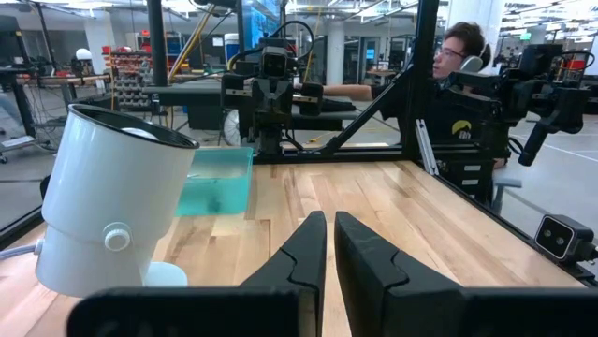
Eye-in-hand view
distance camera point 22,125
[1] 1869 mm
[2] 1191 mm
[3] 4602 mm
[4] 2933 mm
4
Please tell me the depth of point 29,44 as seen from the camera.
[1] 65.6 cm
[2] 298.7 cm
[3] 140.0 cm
2
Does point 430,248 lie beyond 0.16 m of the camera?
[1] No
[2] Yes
2
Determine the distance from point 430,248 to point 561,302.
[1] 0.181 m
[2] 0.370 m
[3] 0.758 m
2
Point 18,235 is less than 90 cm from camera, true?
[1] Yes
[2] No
1
